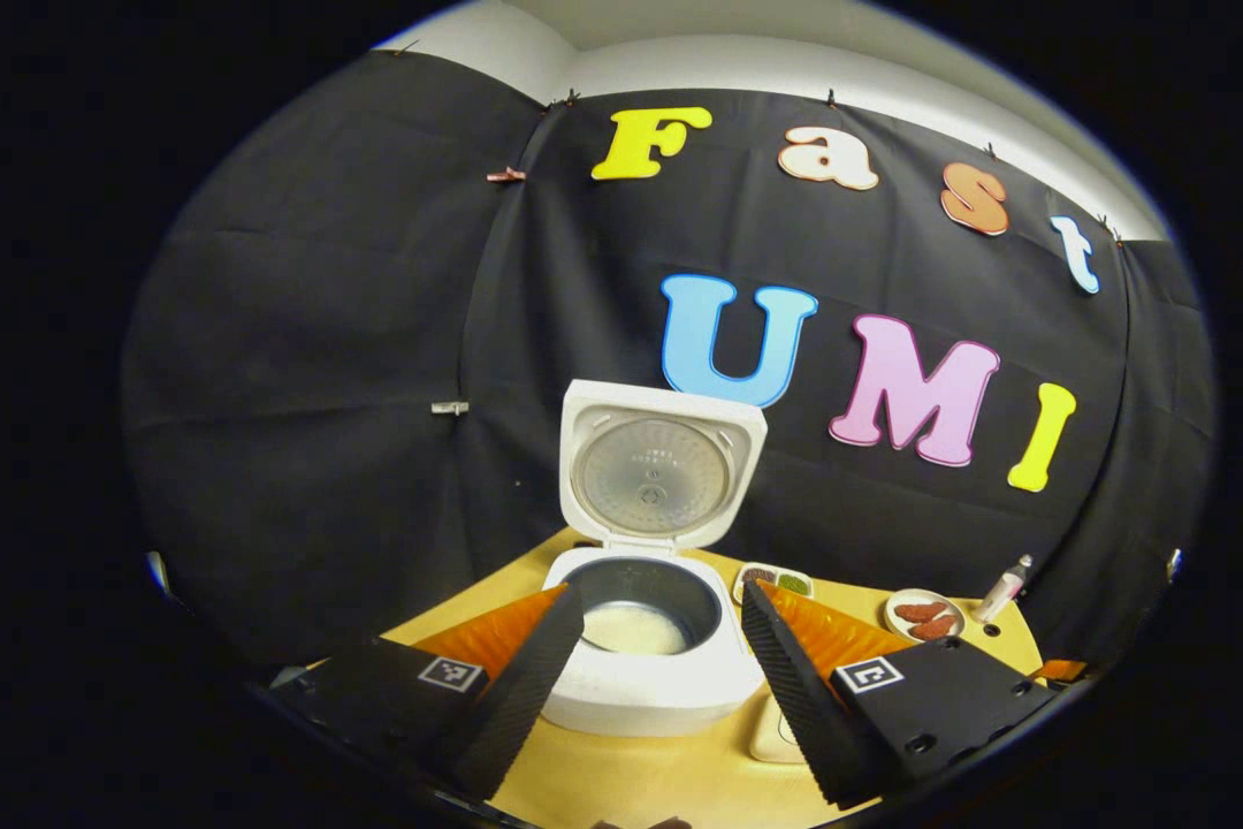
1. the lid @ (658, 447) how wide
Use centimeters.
Probably around 23.9 centimeters.
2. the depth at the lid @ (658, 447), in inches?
Looks like 17.2 inches.
